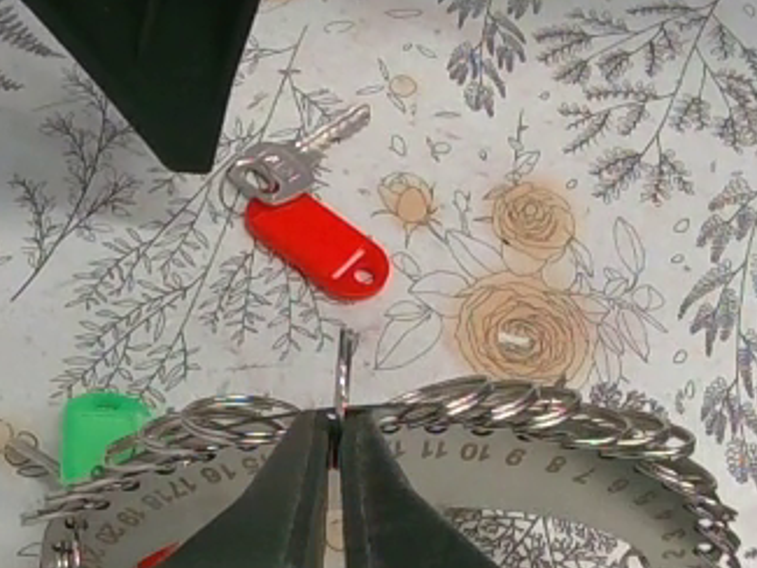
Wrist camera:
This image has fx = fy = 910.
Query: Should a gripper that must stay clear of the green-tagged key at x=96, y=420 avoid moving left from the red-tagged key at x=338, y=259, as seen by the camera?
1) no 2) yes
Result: 2)
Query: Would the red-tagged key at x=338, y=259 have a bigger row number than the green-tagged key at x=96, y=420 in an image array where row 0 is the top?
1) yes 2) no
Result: 2)
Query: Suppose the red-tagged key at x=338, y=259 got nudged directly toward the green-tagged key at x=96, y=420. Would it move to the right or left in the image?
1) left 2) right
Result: 1)
